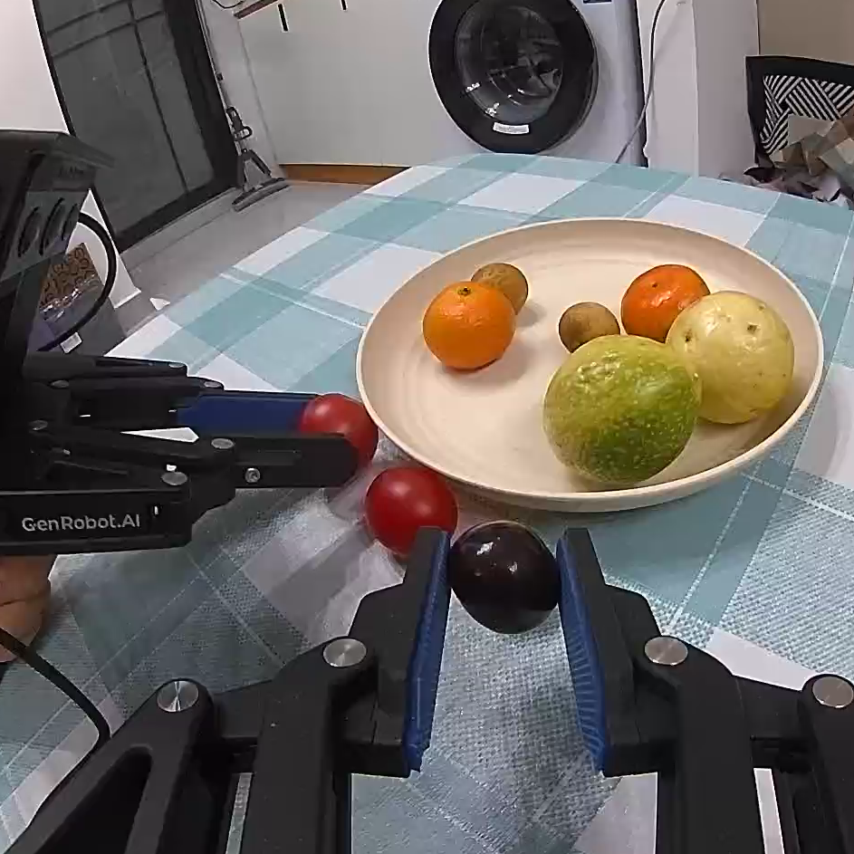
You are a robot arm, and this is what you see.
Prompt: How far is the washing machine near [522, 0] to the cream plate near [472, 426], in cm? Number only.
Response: 117.5

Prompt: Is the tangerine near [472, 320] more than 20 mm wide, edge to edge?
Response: yep

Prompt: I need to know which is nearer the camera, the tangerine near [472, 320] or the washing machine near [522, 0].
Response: tangerine

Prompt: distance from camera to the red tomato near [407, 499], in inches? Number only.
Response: 6.7

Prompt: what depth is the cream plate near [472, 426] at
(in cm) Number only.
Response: 22.4

